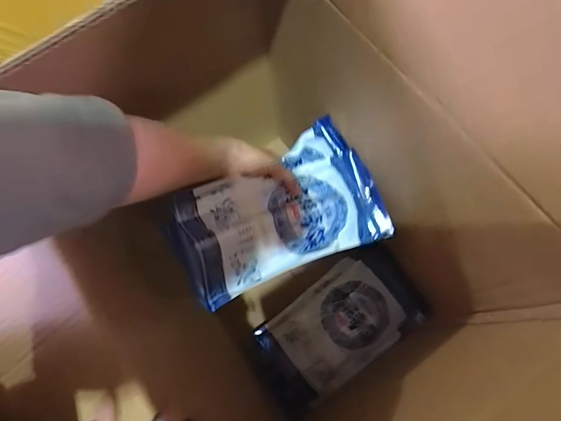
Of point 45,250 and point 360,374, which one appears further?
point 360,374

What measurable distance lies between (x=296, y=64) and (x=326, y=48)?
2.40 inches

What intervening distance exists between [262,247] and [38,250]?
0.247 meters

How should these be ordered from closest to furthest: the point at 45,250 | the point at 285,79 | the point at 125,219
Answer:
the point at 45,250
the point at 125,219
the point at 285,79

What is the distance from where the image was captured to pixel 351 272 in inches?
29.43

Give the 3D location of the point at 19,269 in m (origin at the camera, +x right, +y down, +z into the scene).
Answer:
(-0.213, 0.048, 0.305)

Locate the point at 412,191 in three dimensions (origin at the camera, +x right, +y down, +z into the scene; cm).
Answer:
(20.3, -3.0, 57.3)

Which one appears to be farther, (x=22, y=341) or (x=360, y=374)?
(x=360, y=374)

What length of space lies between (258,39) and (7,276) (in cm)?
46.2

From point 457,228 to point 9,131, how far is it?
459mm

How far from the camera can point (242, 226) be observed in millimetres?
466

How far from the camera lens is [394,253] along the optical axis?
743 millimetres

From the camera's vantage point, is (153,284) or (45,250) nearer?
(45,250)

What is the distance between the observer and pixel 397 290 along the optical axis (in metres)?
0.748

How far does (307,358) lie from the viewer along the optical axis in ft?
2.342

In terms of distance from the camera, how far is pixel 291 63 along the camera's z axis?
2.205 ft

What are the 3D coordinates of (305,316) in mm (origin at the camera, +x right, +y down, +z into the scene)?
(49, 207, 729)

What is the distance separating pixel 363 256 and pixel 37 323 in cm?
58.4

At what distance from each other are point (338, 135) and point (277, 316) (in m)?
0.385

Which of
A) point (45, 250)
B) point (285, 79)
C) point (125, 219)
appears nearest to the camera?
point (45, 250)

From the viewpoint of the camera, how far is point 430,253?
712 millimetres

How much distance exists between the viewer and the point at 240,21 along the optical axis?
1.767 ft

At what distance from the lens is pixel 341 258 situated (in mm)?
784
